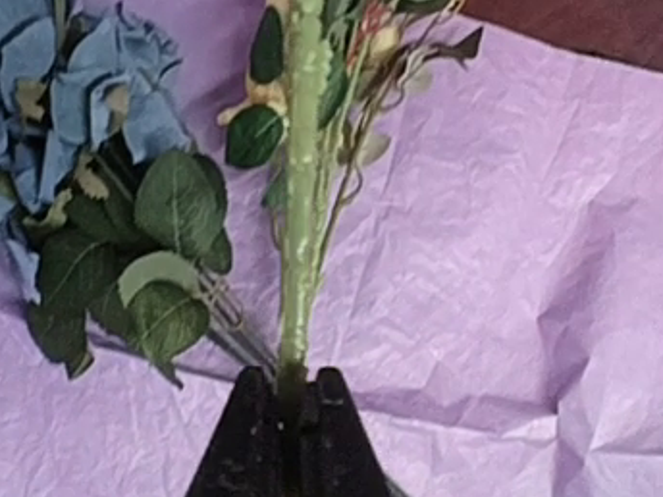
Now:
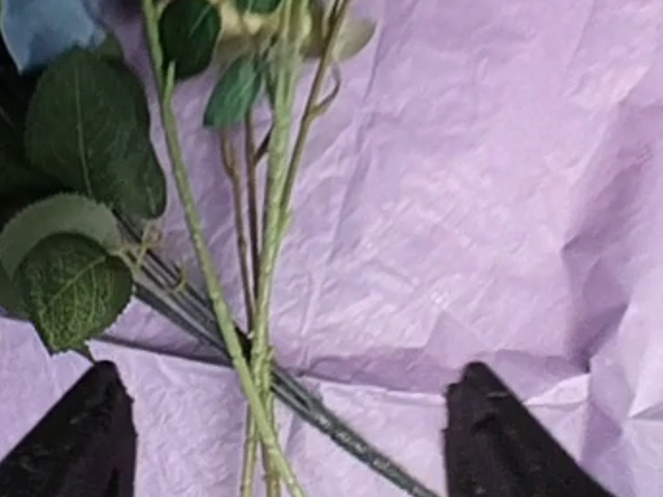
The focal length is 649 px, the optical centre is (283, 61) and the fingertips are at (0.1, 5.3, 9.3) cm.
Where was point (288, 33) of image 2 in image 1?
[328, 143]
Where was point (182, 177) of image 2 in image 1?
[242, 247]
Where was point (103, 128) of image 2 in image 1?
[190, 206]
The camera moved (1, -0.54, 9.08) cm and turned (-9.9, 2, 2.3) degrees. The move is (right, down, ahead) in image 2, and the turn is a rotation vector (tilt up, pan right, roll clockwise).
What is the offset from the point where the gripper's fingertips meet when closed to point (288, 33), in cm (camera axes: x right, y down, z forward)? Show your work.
Same point in image 1: (328, 143)
Lens distortion: too large to triangulate
Depth ≈ 23.9 cm
Right of the camera = (x - centre x) * depth / focal length = (288 - 283) * 23.9 / 649 = 0.2 cm
Down from the camera = (y - centre y) * depth / focal length = (33 - 61) * 23.9 / 649 = -1.0 cm
From the fingertips = (right, down, depth) - fingertips = (0.2, -1.0, 23.9) - (0.1, 5.3, 9.3) = (0.1, -6.3, 14.6) cm
Between the fingers? no
